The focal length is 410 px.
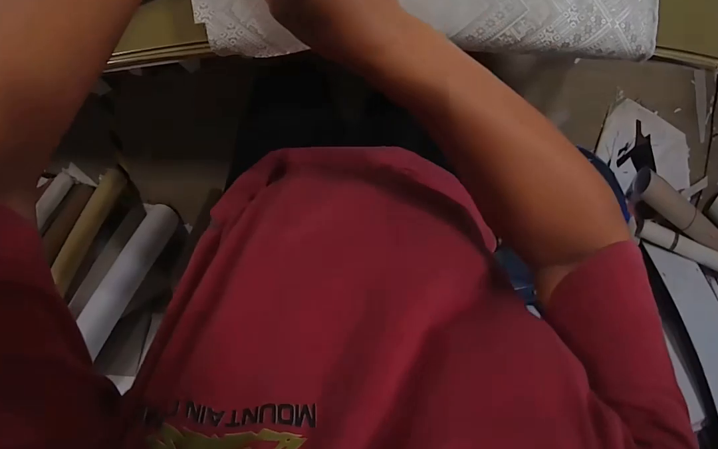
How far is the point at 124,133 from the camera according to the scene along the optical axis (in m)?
1.289

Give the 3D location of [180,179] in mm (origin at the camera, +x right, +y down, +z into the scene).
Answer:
(-686, -166, 1457)

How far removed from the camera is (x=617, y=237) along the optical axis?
9.90 inches

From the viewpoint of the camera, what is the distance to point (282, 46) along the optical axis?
31.3cm

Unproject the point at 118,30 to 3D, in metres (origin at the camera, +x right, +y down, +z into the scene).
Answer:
(-0.099, -0.079, 0.134)

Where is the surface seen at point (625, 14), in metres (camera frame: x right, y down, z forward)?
(0.253, -0.173, 0.276)

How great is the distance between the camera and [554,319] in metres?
0.251

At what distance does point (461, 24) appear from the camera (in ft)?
0.962

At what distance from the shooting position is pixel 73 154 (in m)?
1.371

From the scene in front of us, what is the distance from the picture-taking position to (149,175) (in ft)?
4.657

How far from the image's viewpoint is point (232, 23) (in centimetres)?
29.6

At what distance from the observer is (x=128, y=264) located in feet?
4.287
